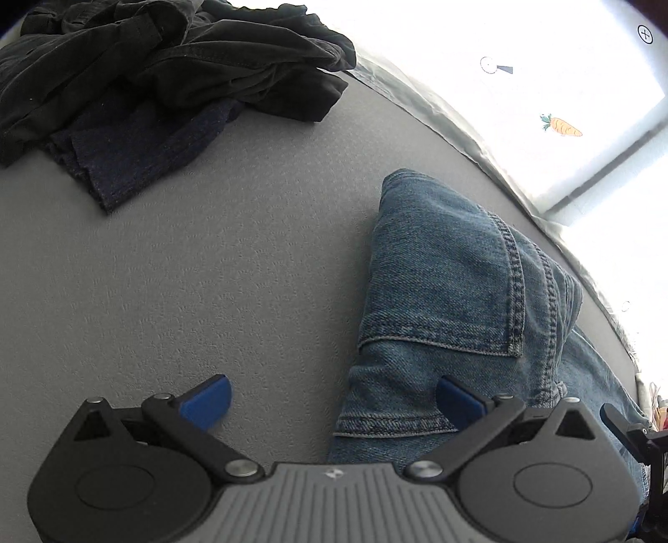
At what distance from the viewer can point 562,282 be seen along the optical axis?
18.3 cm

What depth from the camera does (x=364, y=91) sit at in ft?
1.22

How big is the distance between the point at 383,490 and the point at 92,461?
6.7 cm

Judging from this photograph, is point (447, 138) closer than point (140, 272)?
No

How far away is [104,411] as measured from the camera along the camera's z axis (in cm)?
7.3

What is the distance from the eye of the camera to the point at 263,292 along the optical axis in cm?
18.2

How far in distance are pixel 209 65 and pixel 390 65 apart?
34.9cm

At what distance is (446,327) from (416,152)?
0.907 ft

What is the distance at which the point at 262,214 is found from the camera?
0.20 m

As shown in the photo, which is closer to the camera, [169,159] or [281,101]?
[169,159]

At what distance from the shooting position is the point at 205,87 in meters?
0.18

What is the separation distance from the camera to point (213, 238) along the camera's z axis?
18.2cm

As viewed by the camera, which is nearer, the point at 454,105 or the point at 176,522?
the point at 176,522

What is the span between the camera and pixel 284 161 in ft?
0.78

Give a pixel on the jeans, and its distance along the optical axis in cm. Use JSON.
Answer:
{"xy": [451, 292], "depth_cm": 15.9}

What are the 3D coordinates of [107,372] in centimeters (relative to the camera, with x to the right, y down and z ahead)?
(-11.4, 3.4, 12.5)

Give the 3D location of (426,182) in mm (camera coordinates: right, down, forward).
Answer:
(59, -78, 182)

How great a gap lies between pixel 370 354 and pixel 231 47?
0.24 metres
